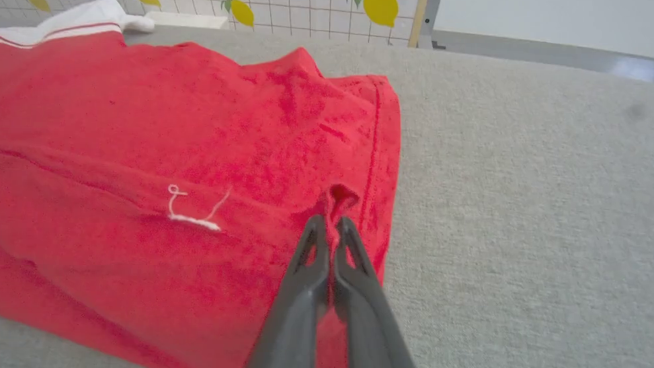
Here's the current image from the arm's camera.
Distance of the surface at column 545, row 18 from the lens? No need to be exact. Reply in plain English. Close to 88 centimetres.
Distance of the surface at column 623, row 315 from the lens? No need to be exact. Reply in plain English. Close to 16 centimetres.
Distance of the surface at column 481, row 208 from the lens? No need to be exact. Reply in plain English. Close to 20 centimetres.
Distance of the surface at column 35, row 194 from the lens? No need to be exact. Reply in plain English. Close to 15 centimetres.
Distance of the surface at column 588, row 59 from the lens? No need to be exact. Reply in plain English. Close to 94 centimetres.
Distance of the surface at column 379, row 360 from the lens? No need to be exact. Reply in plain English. Close to 6 centimetres.
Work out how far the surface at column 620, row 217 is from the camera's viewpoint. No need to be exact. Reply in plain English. The depth is 20 centimetres.
